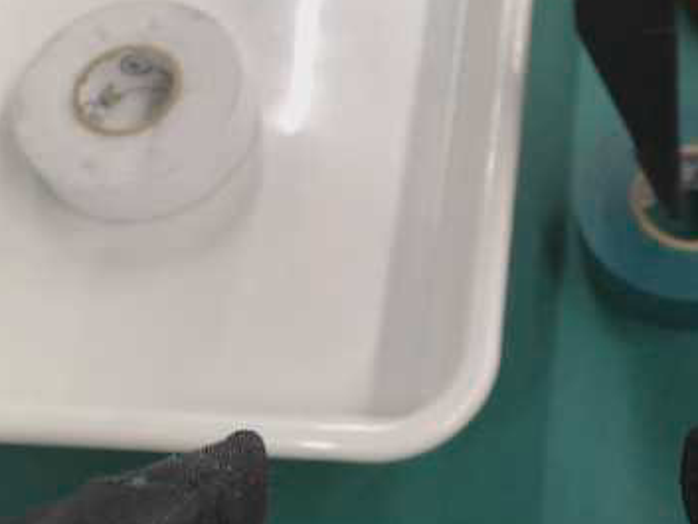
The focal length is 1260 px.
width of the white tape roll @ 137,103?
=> Looks like 7.3 centimeters.
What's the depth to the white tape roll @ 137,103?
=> Around 41.0 centimeters.
